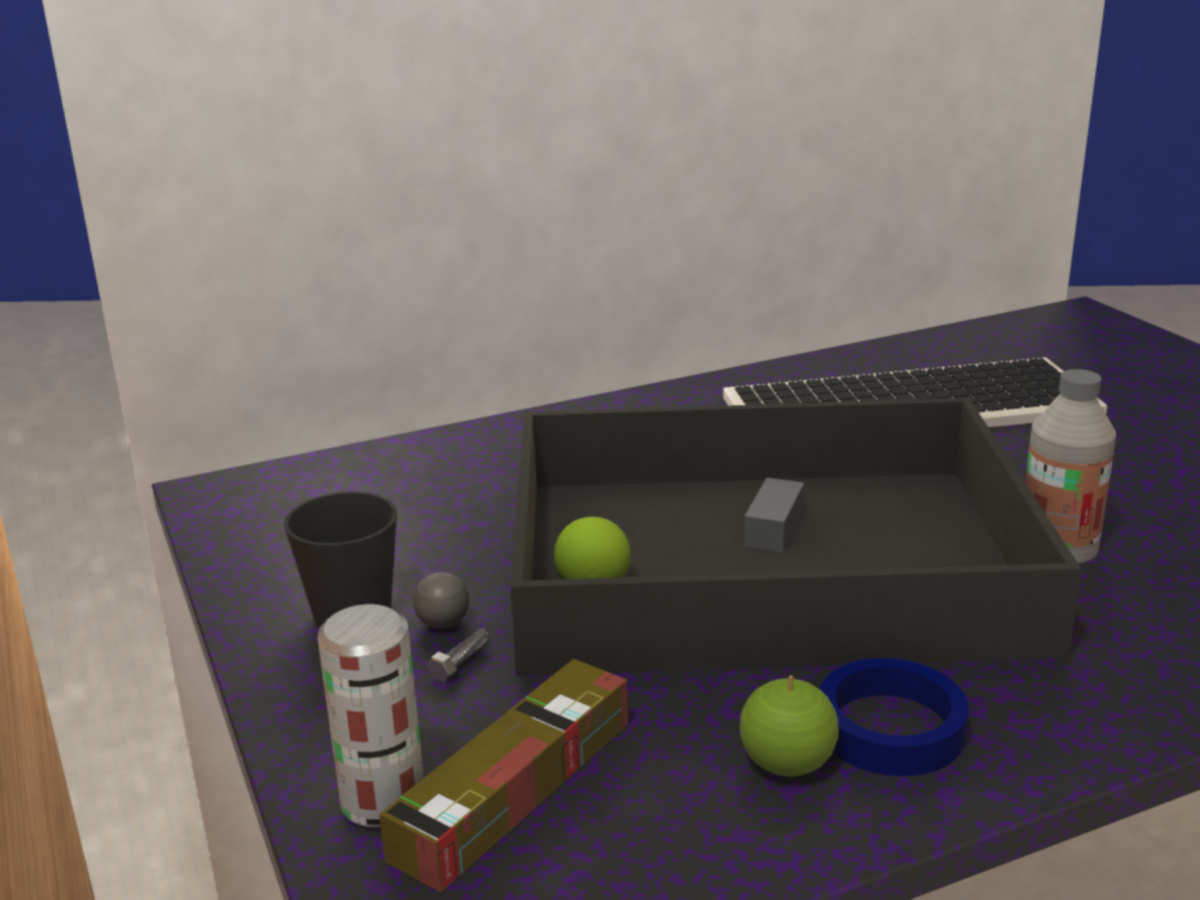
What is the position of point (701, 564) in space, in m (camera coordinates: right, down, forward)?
(0.083, 0.094, 1.116)

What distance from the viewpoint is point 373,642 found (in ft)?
2.590

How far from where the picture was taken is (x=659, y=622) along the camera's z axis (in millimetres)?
969

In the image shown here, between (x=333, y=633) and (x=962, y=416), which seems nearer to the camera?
(x=333, y=633)

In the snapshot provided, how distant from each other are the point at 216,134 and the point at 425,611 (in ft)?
1.642

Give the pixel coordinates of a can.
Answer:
[370,709]

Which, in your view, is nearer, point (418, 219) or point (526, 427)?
point (526, 427)

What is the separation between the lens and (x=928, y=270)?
1.620 meters

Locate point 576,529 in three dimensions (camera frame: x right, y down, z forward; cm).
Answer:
(-1.8, 6.2, 105.7)

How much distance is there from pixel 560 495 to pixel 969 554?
1.180 ft

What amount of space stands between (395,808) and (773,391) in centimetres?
72.4

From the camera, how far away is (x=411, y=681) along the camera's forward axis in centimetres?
82.0

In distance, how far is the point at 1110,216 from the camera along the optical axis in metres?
4.261

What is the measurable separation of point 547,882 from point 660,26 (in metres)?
0.883

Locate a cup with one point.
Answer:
(344, 563)

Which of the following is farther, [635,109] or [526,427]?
[635,109]

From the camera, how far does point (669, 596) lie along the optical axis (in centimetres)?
96.0

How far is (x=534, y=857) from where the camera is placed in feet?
2.682

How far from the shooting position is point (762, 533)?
1129 mm
